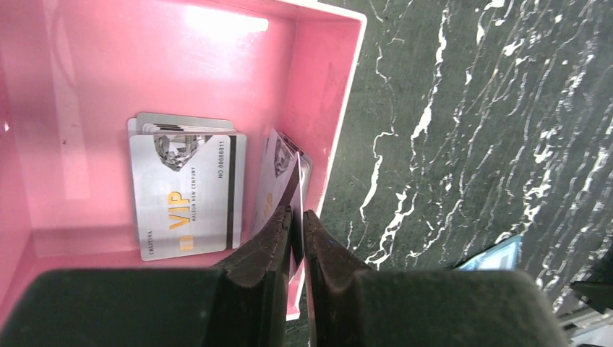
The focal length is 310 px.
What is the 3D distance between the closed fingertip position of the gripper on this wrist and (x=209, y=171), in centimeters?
8.0

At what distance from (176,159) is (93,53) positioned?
0.068 meters

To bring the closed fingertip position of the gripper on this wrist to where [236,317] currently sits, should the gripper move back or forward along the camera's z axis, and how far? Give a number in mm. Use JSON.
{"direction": "back", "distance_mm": 105}

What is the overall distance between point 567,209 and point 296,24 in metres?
0.458

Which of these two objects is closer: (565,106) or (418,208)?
(418,208)

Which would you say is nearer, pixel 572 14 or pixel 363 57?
pixel 363 57

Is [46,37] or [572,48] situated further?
[572,48]

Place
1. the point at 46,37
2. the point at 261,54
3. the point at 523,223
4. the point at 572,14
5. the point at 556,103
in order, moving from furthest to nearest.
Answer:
1. the point at 523,223
2. the point at 556,103
3. the point at 572,14
4. the point at 261,54
5. the point at 46,37

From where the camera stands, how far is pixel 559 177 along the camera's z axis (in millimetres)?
382

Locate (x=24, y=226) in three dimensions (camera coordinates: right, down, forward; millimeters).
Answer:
(-155, 28, 172)

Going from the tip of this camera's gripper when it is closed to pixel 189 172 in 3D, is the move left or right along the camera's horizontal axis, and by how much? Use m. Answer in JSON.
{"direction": "left", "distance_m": 0.067}

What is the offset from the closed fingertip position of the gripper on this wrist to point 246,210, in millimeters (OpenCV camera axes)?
(-37, 7, 80)

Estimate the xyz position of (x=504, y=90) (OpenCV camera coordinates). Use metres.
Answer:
(0.186, -0.079, 0.283)

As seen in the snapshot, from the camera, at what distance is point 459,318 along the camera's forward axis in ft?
0.099

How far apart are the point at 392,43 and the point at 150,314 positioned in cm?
23.2

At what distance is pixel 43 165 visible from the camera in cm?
16.7

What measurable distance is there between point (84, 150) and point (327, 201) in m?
0.169

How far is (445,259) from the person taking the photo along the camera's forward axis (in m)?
0.361

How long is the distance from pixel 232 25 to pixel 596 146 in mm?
457

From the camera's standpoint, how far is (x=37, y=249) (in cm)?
18.5

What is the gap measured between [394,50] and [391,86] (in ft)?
0.082

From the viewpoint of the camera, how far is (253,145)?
0.692 ft

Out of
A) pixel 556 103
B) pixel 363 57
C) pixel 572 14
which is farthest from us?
pixel 556 103

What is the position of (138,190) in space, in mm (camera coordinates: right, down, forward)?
(-99, 8, 189)

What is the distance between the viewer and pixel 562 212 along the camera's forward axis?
0.423m

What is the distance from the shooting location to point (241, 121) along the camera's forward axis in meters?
0.201

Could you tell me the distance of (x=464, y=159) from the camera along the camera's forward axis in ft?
0.985
